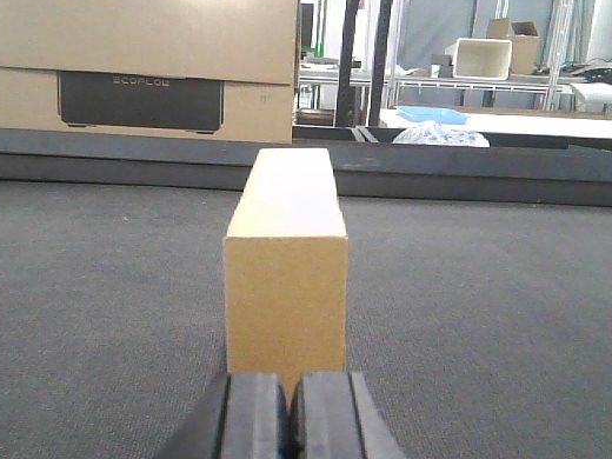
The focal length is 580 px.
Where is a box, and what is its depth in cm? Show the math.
Location: (284, 271)
Edge pixels: (224, 273), (346, 273)
Size in the image = 346 - 224 = 122 px
Real size: about 5.3 cm
Depth = focal length * real size / size in the image = 580 * 5.3 / 122 = 25.2 cm
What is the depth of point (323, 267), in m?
0.251
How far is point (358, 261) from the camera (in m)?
0.657
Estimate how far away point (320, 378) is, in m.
0.111
